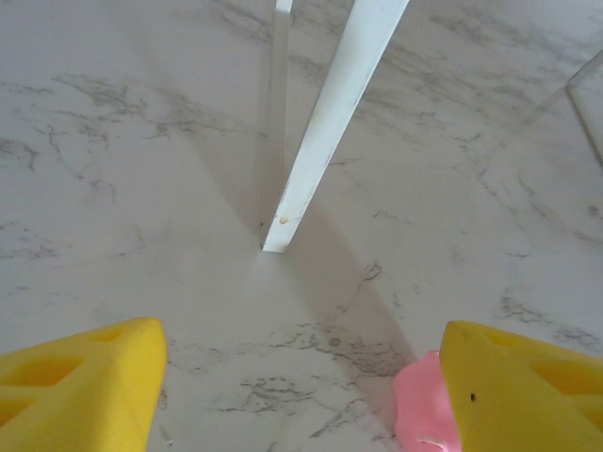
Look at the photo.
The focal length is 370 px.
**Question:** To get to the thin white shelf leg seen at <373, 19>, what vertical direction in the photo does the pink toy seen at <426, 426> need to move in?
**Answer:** Up.

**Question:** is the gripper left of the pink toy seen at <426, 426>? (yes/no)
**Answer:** Yes.

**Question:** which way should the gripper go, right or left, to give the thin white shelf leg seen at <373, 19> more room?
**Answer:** Left.

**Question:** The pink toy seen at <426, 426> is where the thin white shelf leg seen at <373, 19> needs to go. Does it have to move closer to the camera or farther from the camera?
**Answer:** Farther.

